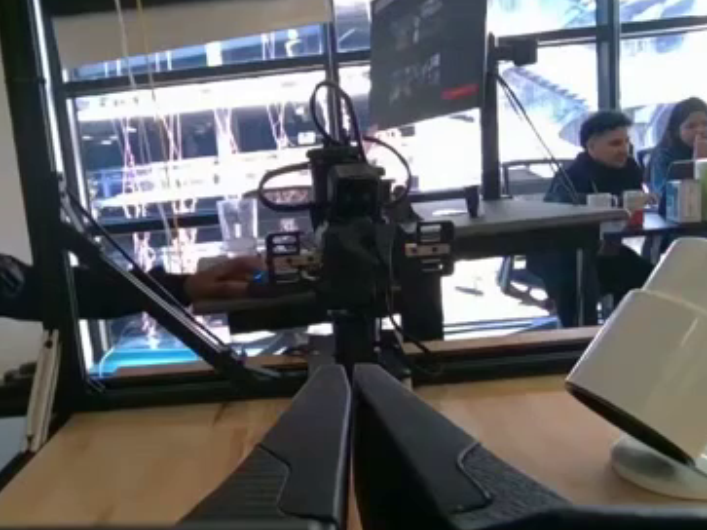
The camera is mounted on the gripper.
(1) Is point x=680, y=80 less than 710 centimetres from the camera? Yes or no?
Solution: Yes
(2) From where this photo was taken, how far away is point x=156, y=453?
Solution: About 63 centimetres.
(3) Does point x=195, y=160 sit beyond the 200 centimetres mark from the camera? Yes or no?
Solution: Yes
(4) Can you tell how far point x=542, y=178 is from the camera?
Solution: I'd say 298 centimetres.
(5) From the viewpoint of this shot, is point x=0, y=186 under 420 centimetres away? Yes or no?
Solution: Yes
